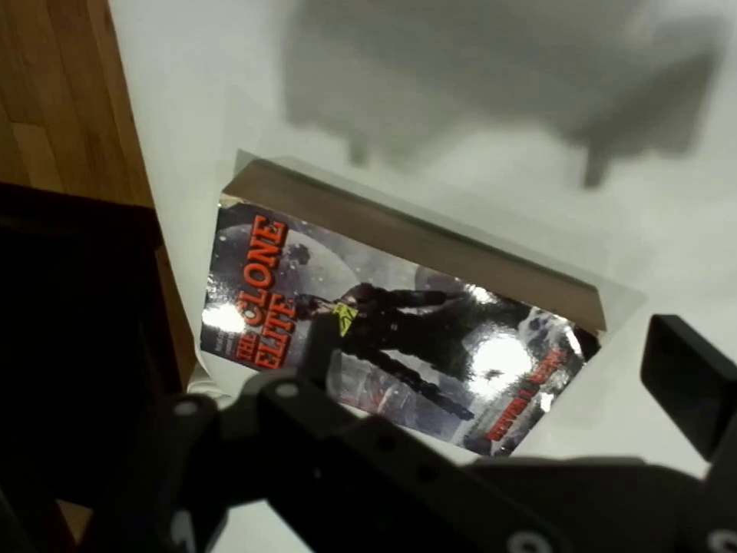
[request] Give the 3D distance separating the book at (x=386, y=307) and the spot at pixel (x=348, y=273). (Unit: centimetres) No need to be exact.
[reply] 2cm
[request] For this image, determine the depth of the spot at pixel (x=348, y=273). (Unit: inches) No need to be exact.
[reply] 10in
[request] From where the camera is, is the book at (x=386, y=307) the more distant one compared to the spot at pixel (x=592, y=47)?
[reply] yes
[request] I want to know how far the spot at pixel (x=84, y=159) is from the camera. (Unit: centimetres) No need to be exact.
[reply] 94cm
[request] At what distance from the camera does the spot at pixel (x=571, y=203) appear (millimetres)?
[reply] 244mm
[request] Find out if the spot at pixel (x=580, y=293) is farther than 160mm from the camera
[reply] yes
